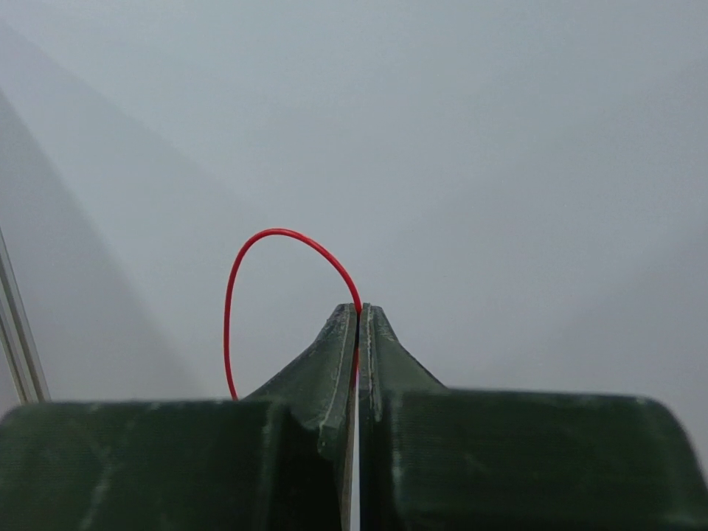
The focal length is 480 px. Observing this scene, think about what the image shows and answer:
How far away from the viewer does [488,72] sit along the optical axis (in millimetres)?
397

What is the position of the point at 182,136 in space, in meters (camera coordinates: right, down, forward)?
(-0.192, -0.145, 0.531)

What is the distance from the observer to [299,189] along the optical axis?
494mm

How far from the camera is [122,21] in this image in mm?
518

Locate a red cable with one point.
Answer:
(280,231)

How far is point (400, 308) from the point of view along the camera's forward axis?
49.1 cm

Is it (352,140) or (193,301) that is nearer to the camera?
(352,140)

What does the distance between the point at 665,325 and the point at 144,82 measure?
576mm

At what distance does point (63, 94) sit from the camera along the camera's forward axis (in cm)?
57.8

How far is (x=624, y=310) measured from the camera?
0.41 metres

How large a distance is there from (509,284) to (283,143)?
263 mm

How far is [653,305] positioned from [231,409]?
1.477ft

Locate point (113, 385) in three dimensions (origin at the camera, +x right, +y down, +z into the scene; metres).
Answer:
(-0.362, 0.181, 0.715)

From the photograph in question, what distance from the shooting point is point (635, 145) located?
1.217 feet

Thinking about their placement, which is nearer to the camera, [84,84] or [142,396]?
[84,84]

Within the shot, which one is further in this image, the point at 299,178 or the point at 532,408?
the point at 299,178

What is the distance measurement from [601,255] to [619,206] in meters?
0.04

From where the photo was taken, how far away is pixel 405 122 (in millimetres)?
434
